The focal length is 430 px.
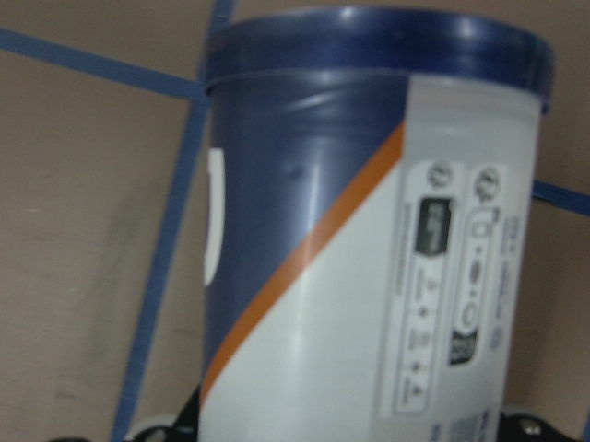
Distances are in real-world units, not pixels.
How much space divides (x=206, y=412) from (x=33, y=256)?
16.7 centimetres

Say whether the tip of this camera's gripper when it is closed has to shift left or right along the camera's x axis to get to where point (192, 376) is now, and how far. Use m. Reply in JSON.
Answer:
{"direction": "left", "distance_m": 0.066}

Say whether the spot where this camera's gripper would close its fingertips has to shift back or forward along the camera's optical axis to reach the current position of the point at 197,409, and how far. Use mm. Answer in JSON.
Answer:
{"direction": "back", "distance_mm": 47}

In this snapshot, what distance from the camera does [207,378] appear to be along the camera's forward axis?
0.310 ft

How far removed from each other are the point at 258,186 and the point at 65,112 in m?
0.17

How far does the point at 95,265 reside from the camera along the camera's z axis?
21.6 centimetres

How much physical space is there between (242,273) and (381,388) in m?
0.03

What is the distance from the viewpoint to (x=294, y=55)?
7.5 cm

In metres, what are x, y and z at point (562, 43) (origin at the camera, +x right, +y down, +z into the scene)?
(0.130, -0.087, 0.207)

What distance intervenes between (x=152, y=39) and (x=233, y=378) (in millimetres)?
180

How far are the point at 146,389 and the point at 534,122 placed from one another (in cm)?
21.5

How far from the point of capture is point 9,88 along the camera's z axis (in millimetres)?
210

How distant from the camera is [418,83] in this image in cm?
7.1

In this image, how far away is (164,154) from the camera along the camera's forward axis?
0.21 metres

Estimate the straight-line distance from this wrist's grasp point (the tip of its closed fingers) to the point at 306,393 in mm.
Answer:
85

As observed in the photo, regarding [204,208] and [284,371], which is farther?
[204,208]

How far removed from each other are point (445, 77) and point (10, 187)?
22.0cm

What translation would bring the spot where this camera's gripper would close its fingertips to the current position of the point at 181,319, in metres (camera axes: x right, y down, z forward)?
(-0.071, -0.008, 0.058)

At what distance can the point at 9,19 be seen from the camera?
0.679 ft

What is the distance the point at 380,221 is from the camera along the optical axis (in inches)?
2.93

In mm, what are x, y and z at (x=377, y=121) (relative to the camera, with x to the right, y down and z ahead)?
(14, -17, 72)

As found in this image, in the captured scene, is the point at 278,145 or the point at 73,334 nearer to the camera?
the point at 278,145

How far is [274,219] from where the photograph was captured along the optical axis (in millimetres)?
79

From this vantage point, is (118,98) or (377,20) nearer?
(377,20)

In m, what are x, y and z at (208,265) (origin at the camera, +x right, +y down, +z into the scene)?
(-0.019, 0.009, 0.092)
